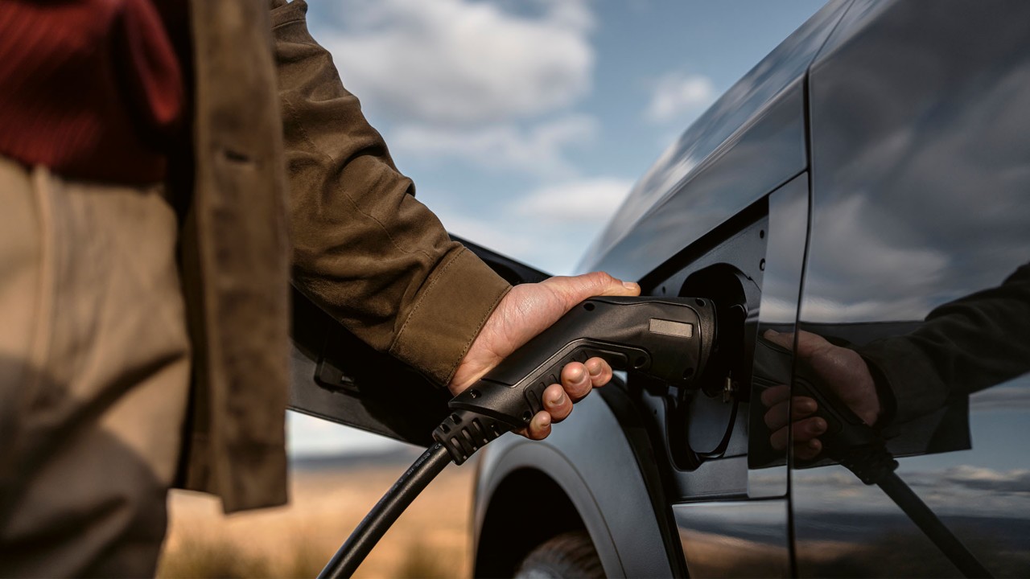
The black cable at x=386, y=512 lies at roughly 97.5 cm from the camera.
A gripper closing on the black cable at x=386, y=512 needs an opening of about 2.1 cm.
